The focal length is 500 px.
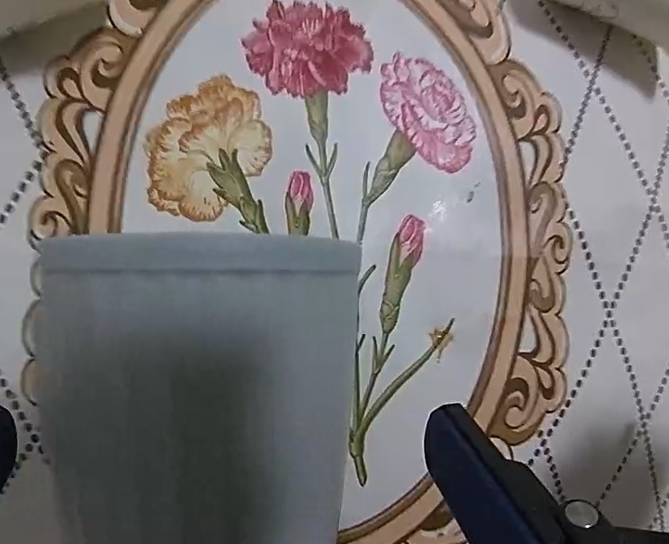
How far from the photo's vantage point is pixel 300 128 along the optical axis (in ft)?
0.579

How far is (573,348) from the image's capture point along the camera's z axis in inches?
7.81

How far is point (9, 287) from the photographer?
153mm

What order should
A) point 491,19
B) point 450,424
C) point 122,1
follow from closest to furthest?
1. point 450,424
2. point 122,1
3. point 491,19

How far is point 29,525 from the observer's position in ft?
0.492

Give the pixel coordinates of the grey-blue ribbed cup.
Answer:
[192,434]

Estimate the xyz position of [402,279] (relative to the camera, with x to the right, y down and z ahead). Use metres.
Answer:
(0.025, 0.003, 0.182)

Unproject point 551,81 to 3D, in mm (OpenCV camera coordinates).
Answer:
(103, -83, 202)

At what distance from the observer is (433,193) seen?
0.612ft

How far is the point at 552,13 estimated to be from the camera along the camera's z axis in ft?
0.676

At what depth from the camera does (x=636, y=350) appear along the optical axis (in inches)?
8.17

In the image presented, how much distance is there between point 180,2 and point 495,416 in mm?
204

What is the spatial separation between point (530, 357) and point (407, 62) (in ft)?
0.414

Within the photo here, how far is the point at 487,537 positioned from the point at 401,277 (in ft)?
0.353

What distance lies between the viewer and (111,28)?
0.163 metres

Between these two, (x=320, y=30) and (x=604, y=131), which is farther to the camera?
(x=604, y=131)

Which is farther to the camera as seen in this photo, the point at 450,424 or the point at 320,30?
the point at 320,30
